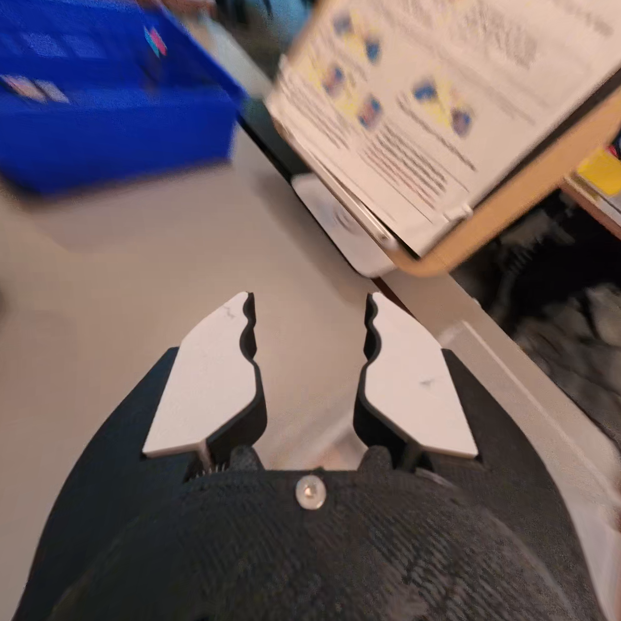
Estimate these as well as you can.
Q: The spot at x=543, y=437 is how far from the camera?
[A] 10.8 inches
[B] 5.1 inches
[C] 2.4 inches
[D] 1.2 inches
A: A
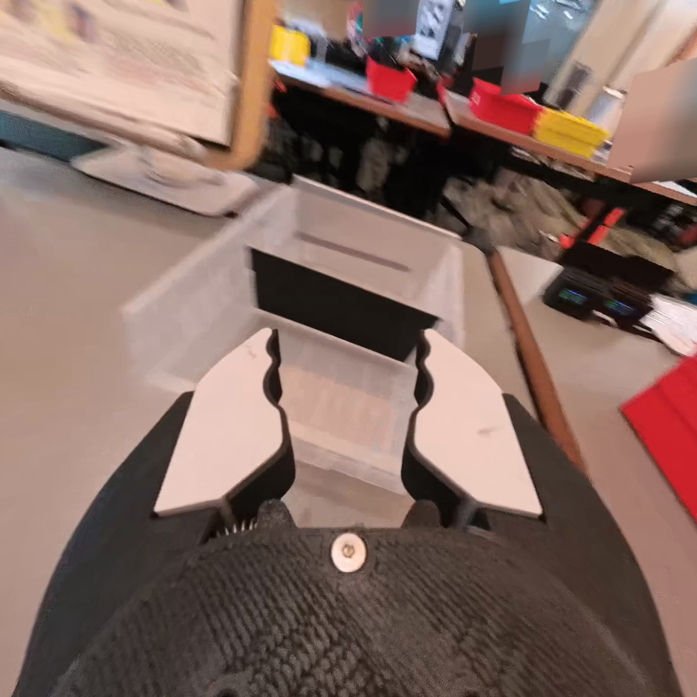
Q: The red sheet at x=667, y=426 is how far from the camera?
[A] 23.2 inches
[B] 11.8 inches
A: B
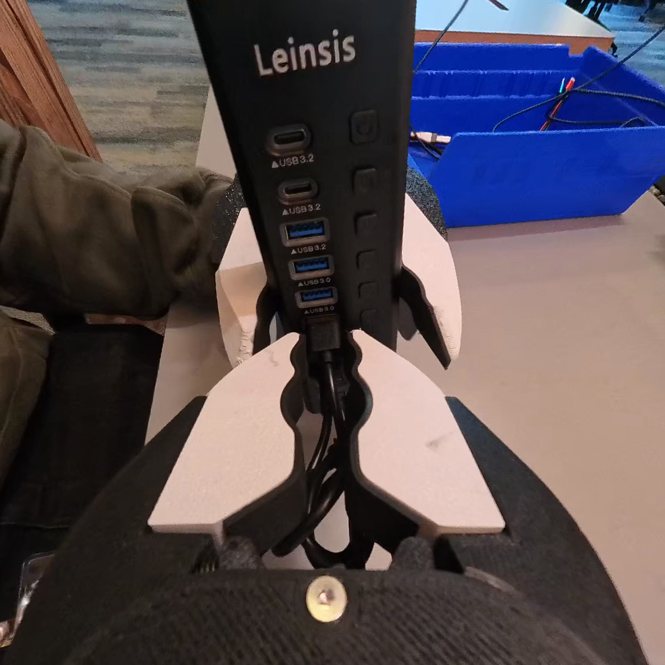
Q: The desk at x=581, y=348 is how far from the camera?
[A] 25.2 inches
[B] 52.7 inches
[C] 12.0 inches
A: C
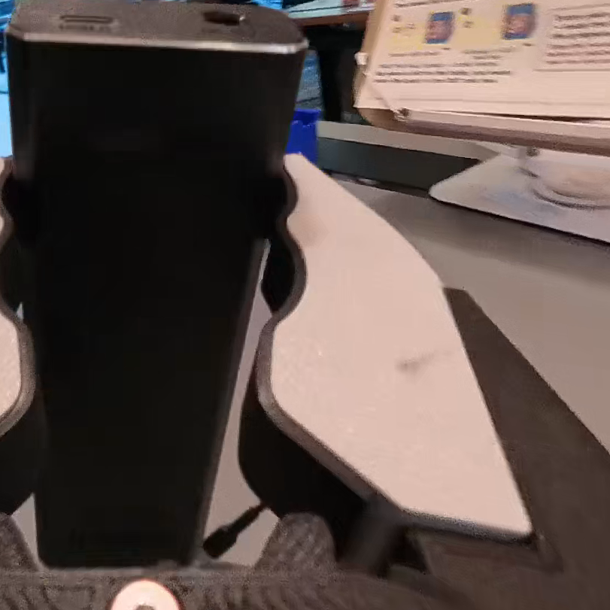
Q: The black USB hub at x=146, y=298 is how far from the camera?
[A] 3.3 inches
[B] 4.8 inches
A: B
